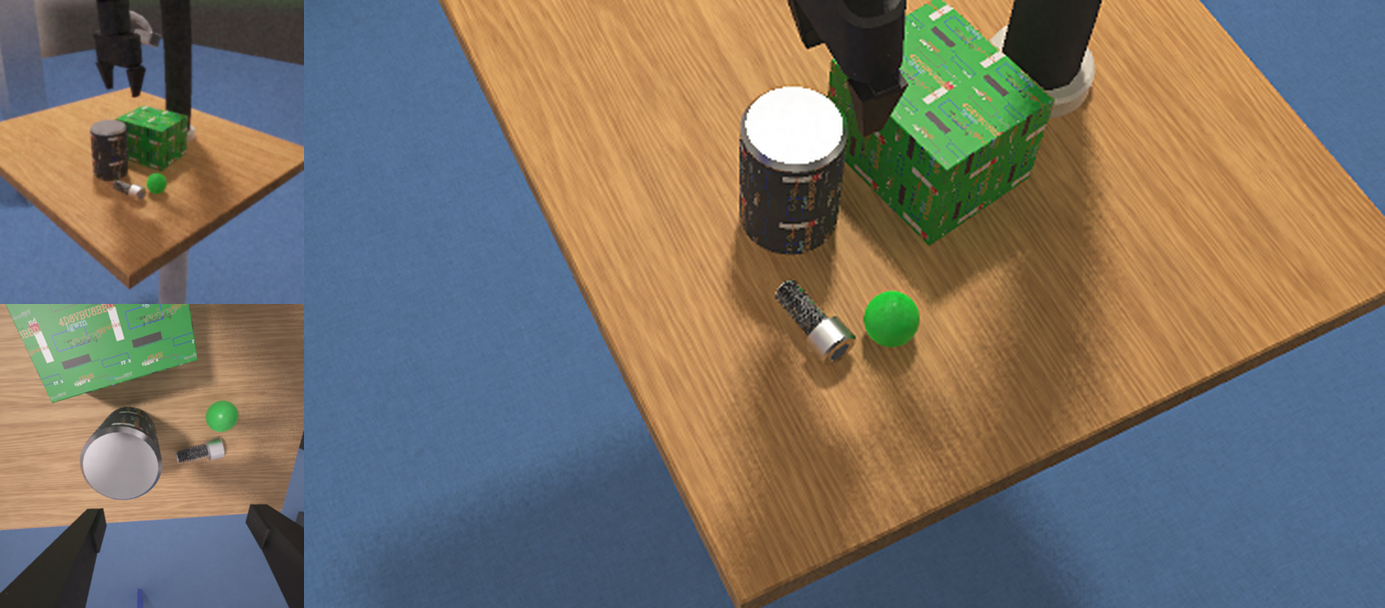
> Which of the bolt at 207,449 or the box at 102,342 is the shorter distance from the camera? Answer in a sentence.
The nearer to the camera, of the bolt at 207,449 and the box at 102,342, is the box.
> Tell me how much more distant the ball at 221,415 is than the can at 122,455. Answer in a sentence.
Subtracting the depth of the can at 122,455 from that of the ball at 221,415 gives 0.06 m.
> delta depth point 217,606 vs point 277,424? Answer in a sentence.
Compared with point 277,424, point 217,606 is farther from the lens by 1.59 m.
